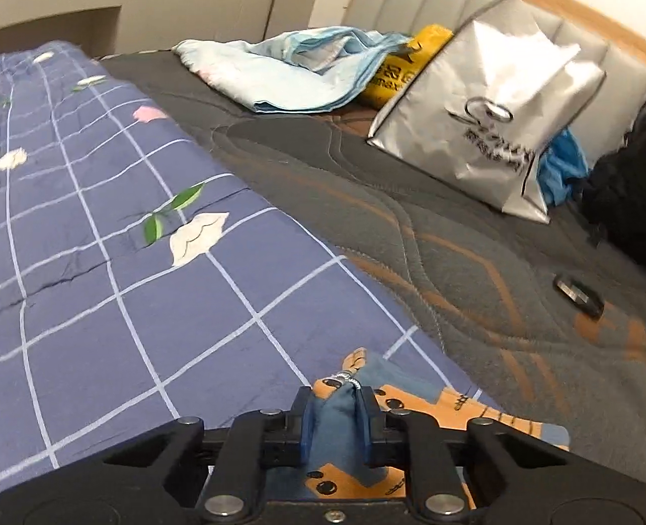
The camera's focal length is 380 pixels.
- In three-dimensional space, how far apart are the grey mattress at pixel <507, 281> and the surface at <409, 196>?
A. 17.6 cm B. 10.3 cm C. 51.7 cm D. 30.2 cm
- A
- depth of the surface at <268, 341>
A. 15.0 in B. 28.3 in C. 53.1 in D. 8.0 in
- D
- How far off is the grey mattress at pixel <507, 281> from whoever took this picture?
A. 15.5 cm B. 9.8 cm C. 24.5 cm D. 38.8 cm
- D
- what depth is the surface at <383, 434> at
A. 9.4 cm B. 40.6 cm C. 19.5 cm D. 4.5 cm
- A
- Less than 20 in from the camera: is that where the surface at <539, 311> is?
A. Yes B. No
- A
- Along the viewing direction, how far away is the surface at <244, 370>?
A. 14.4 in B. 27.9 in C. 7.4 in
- C
